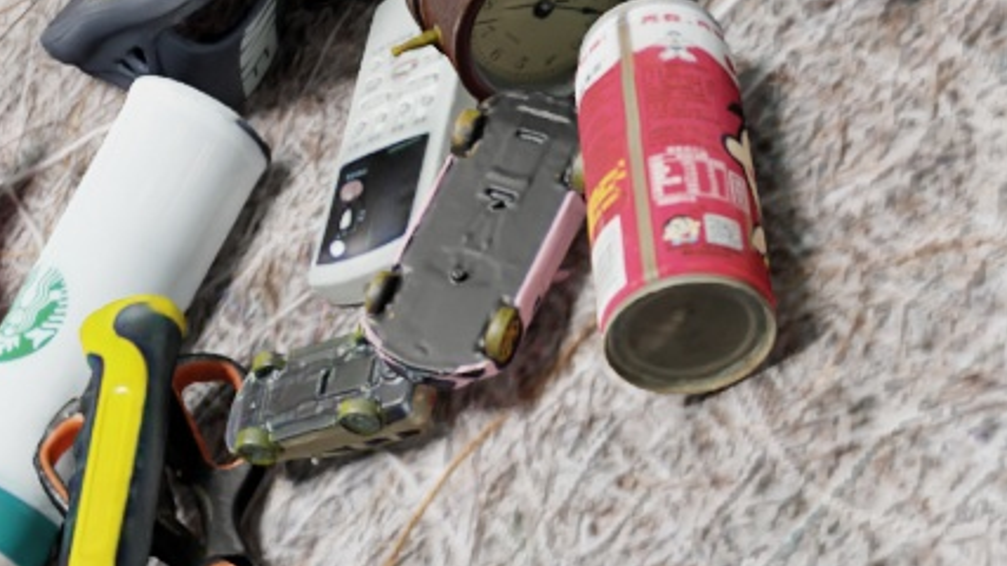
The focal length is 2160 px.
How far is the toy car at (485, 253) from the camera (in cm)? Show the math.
Edges: (565, 88), (411, 379)
True span ≈ 11.5 cm
Span in pixels = √((565 − 411)² + (379 − 88)²) = 329 px
Depth = focal length × true span / span in pixels = 2160 × 11.5 / 329 = 75.5 cm
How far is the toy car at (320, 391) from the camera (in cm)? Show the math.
Edges: (226, 433), (439, 390)
True span ≈ 7.9 cm
Span in pixels = √((439 − 226)² + (433 − 390)²) = 217 px
Depth = focal length × true span / span in pixels = 2160 × 7.9 / 217 = 78.6 cm
